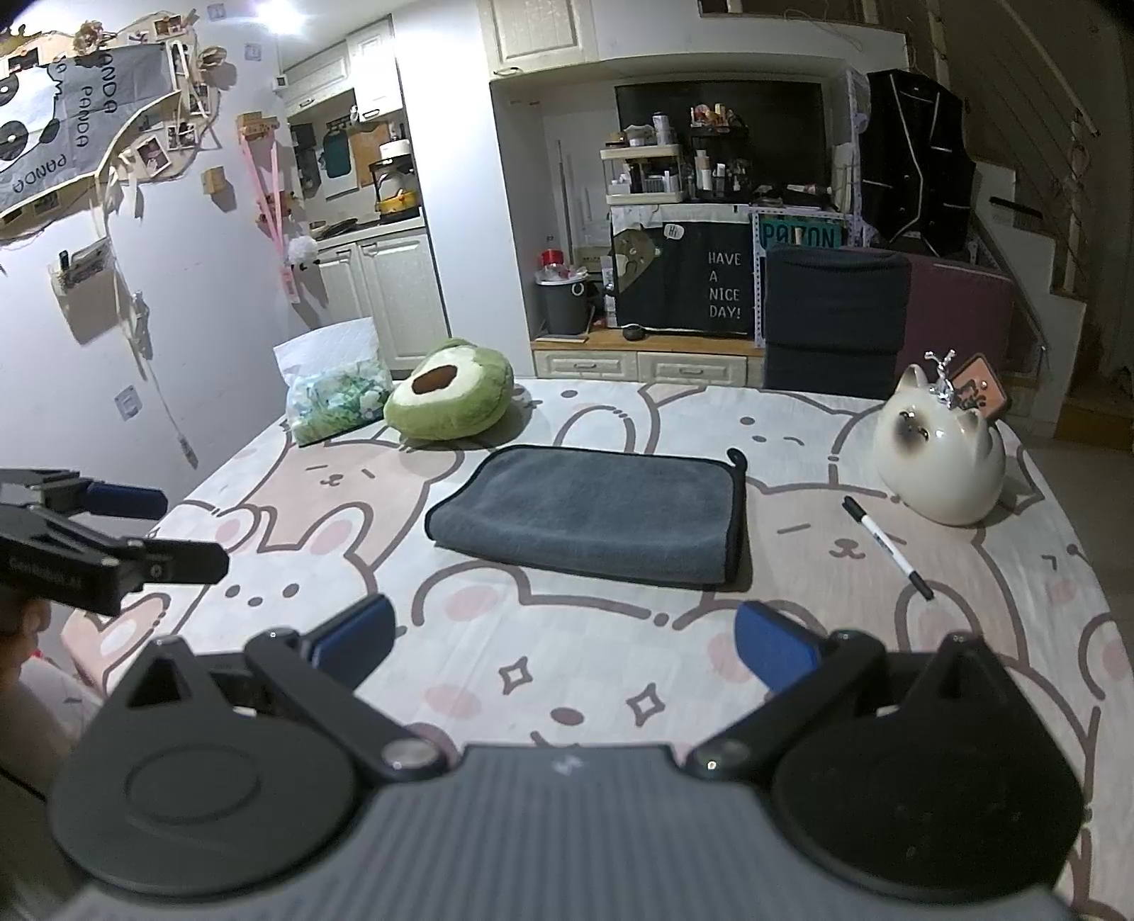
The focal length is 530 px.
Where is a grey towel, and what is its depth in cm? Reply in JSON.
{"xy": [568, 509], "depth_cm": 53.8}
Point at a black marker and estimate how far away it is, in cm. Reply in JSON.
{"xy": [852, 506], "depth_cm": 48.5}
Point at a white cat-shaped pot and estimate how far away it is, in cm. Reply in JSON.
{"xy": [939, 455], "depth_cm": 42.5}
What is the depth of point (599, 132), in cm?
215.5
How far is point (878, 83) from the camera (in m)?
1.241
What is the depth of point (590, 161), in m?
2.275
